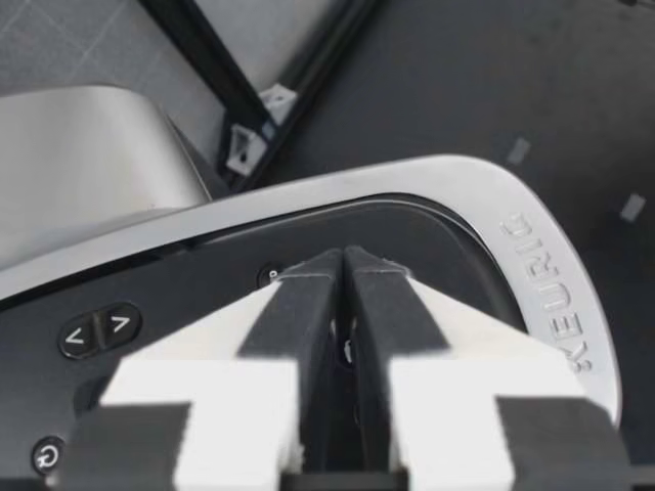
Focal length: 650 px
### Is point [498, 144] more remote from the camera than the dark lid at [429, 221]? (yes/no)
Yes.

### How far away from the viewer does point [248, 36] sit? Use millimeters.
Approx. 420 mm.

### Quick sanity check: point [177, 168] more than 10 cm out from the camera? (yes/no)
Yes.

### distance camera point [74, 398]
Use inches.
Approx. 6.1 in.

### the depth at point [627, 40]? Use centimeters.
Approx. 45.6 cm.

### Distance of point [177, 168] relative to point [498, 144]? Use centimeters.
Approx. 31.4 cm.

